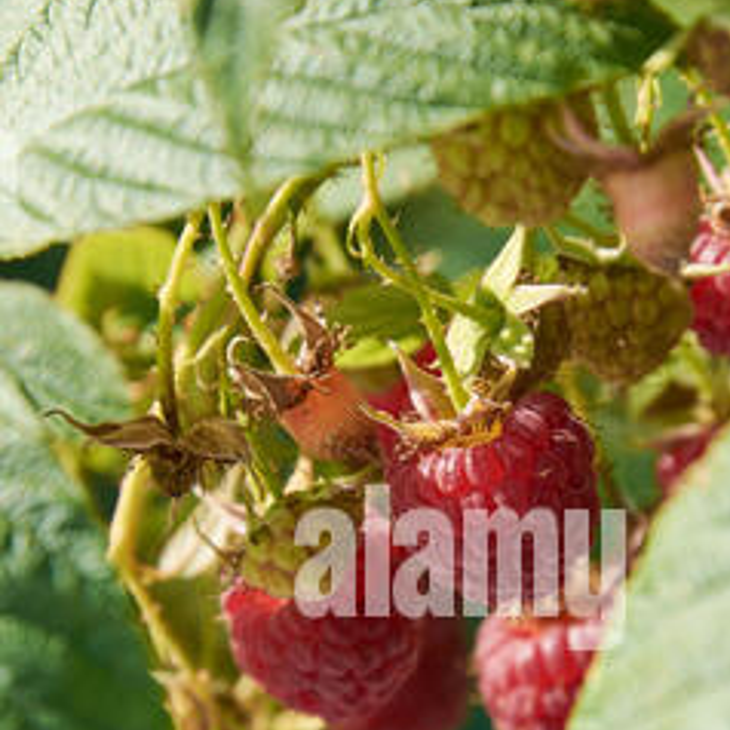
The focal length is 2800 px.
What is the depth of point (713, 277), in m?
0.31
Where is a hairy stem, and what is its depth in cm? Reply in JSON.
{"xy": [246, 299], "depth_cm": 27.2}
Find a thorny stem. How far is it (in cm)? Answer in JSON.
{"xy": [406, 277], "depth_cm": 27.5}
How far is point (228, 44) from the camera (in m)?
0.22
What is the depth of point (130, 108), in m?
0.26
